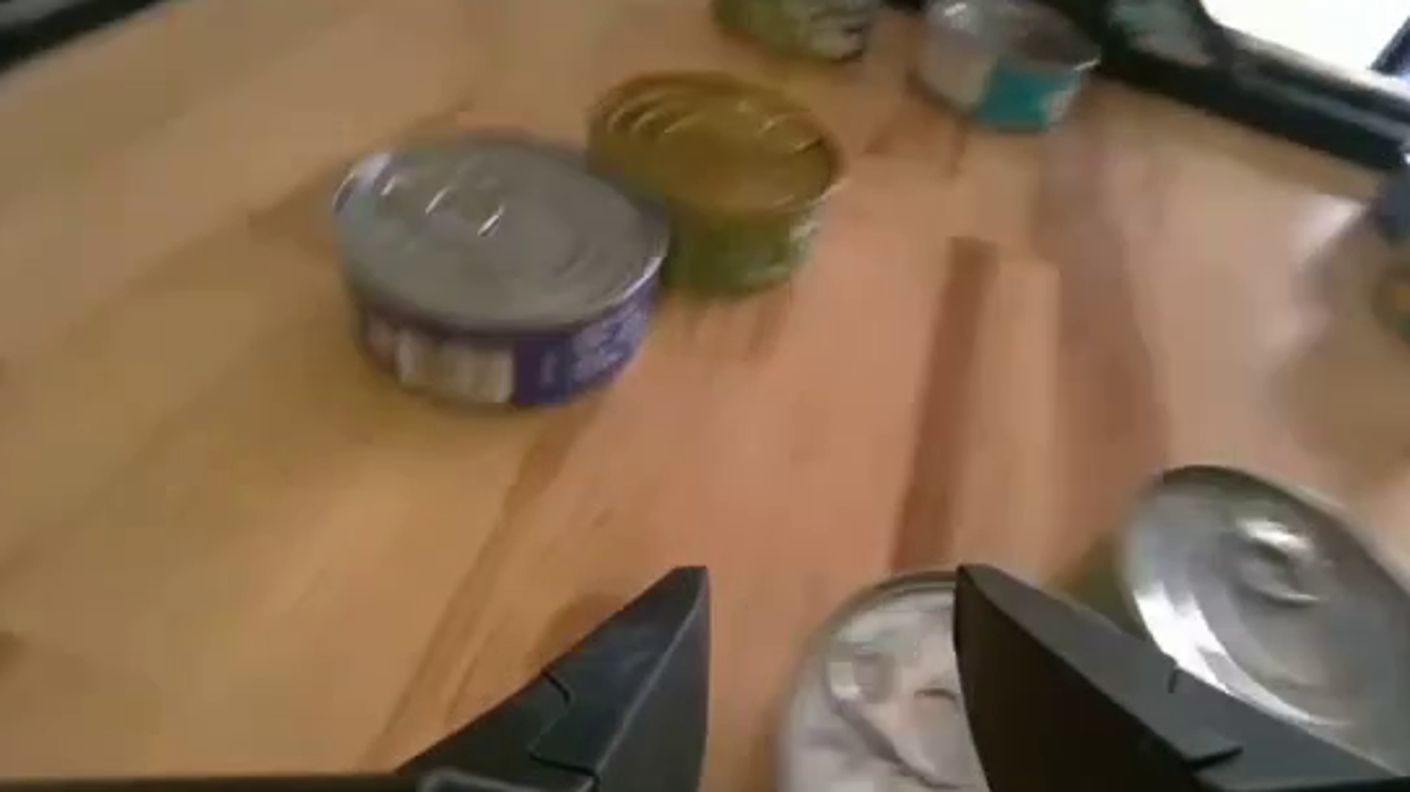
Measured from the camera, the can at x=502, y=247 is 9 in away.
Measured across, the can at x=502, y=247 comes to 3 in.
